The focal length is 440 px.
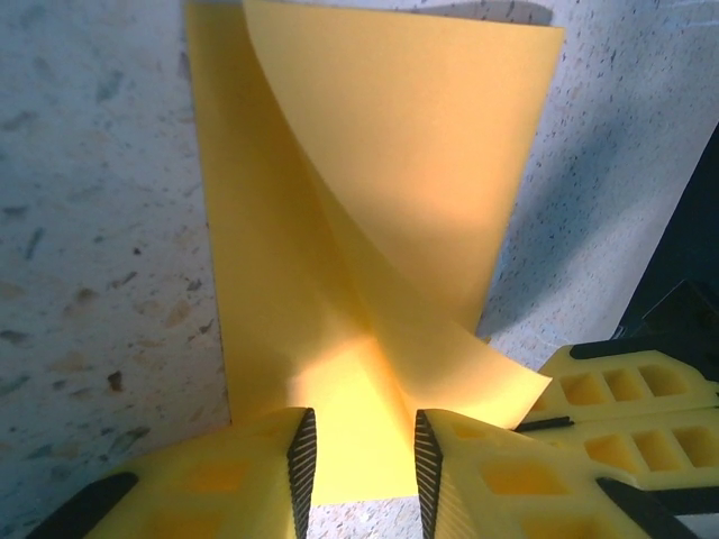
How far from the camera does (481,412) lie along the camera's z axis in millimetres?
121

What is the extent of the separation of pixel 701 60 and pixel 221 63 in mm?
309

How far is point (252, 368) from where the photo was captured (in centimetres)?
8.1

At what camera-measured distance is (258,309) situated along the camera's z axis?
0.248ft

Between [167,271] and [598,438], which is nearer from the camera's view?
[167,271]

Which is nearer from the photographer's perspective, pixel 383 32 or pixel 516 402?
pixel 383 32

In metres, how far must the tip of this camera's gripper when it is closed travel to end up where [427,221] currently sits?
0.049

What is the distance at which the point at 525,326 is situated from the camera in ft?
0.696

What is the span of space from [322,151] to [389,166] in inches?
0.70

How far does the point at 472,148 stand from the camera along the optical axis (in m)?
0.103

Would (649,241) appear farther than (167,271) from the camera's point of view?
Yes

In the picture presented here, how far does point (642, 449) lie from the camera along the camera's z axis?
0.383 ft

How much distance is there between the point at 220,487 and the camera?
0.063 metres

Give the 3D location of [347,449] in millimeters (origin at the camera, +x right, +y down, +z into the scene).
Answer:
(-3, 50, 120)

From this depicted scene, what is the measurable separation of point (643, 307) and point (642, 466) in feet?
1.853

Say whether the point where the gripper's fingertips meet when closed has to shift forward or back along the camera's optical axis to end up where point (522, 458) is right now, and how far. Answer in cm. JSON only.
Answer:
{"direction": "back", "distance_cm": 2.5}

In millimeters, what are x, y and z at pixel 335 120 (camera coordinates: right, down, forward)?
(-4, -24, 71)

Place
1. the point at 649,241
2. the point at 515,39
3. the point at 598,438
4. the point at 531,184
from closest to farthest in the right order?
the point at 515,39, the point at 598,438, the point at 531,184, the point at 649,241

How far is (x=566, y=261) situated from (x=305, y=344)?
0.173 meters

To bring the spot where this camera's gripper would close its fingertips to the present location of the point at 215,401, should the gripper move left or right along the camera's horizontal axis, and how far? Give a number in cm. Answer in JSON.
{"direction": "left", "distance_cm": 2.7}

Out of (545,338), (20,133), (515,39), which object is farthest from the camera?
(545,338)

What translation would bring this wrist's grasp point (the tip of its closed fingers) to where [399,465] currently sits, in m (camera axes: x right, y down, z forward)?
(0.012, 0.032, 0.055)

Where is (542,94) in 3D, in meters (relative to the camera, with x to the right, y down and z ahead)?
(0.049, -0.047, 0.117)

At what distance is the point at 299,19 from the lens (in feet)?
0.191

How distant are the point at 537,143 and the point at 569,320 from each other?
19.3cm

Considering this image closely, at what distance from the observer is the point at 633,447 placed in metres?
0.114
